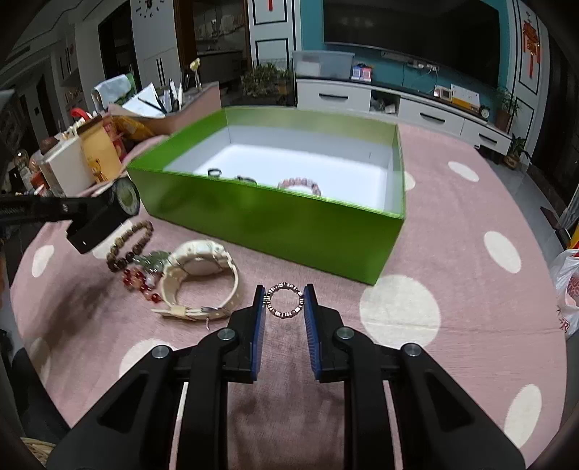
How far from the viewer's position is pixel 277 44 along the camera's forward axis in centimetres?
148.1

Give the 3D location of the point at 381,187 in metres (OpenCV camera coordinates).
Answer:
(0.121, -0.060, 0.262)

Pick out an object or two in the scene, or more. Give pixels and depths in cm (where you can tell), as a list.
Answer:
- teal wall (311, 39)
- dark television (409, 28)
- long white drawer cabinet (398, 101): 137.0 cm

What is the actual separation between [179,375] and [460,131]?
2142 mm

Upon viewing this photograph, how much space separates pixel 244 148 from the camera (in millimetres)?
356

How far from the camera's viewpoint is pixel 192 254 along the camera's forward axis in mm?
152

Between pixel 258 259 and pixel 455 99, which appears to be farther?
pixel 455 99

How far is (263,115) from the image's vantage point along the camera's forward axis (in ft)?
1.011

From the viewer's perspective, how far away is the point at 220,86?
9.234 ft

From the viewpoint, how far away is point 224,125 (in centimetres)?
33.6

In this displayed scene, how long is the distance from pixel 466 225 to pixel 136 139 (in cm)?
65.8

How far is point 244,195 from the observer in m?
0.154

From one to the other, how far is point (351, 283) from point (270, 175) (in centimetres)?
18.0

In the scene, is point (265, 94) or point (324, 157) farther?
point (265, 94)

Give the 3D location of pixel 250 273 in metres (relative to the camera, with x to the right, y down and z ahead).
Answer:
(-0.030, 0.033, 0.185)

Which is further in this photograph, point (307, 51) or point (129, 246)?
point (307, 51)

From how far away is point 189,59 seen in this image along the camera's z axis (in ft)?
5.990

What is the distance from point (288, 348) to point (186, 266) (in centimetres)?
9.8
